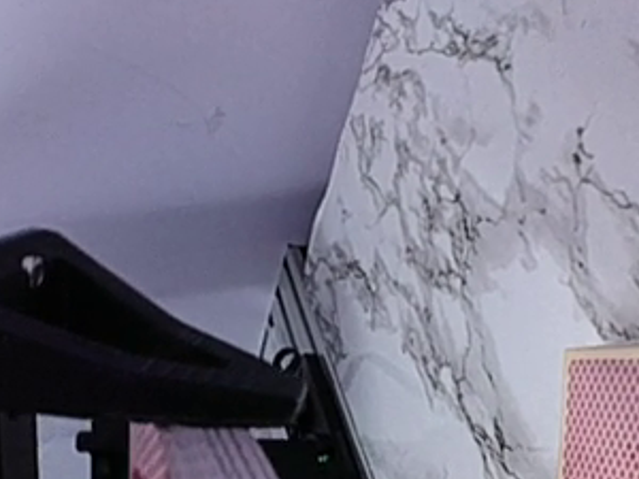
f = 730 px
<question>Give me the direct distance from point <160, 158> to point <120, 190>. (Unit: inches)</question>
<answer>~1.6in</answer>
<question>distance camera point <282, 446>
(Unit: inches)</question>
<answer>~16.9in</answer>
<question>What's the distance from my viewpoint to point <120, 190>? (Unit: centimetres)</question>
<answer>~54.5cm</answer>
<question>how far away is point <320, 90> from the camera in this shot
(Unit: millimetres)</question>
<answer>~543mm</answer>
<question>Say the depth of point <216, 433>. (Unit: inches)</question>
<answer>~4.7in</answer>
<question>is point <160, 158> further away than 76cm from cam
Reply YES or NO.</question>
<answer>NO</answer>
